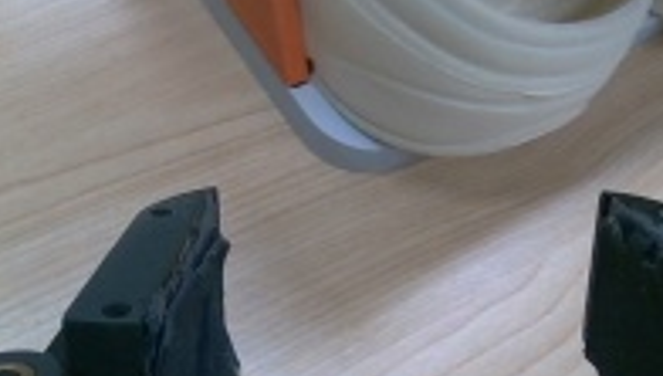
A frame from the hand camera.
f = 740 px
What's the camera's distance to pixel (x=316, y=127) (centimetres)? Roughly 21 cm
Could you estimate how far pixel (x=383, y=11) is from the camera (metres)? Roughly 0.18 m
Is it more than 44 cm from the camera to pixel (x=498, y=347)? No
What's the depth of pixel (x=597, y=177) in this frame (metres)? Roughly 0.23 m
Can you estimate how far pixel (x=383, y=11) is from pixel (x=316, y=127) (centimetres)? Roughly 4 cm
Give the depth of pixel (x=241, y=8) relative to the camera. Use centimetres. Roughly 22 cm
